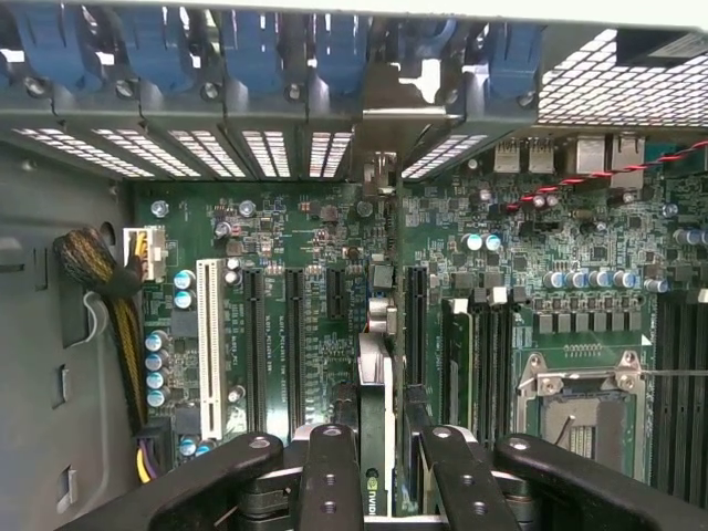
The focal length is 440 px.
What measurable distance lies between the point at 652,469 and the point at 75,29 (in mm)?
324

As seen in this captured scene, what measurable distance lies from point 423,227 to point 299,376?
100 mm

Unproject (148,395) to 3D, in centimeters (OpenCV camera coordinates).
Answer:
(-9.9, 6.0, 21.0)

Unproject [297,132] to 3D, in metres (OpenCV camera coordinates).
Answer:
(-0.016, -0.040, 0.125)

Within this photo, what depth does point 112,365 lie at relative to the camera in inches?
7.73

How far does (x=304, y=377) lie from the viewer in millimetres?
223

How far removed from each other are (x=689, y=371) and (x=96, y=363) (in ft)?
1.005

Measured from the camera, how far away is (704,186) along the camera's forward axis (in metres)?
0.244

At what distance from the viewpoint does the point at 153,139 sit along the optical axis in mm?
130

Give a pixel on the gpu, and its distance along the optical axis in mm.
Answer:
(374, 425), 130 mm

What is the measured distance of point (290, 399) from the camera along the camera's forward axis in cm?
22.1

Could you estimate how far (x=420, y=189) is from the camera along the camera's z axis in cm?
22.6

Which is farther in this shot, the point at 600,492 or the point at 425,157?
the point at 425,157

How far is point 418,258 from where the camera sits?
0.747ft

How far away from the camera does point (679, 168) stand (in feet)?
0.762

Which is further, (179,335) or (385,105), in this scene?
(179,335)

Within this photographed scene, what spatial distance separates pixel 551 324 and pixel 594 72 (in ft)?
0.448

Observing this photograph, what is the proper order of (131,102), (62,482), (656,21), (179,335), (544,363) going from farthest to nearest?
(544,363), (179,335), (62,482), (131,102), (656,21)
